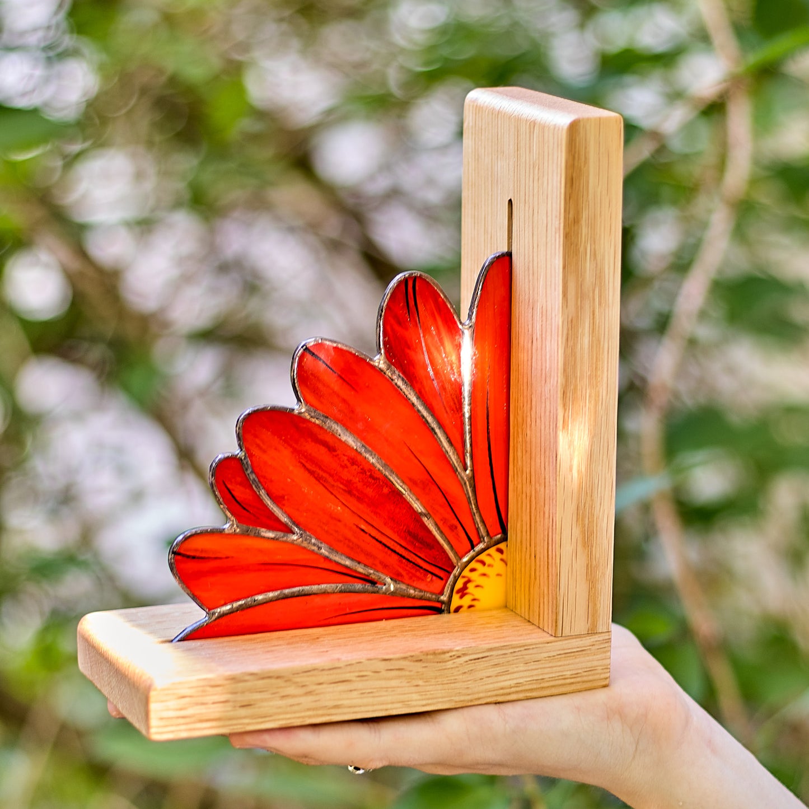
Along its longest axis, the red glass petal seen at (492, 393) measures 9 centimetres.
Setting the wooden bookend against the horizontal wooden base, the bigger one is the wooden bookend.
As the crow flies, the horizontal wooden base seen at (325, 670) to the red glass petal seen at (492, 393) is 10 centimetres.
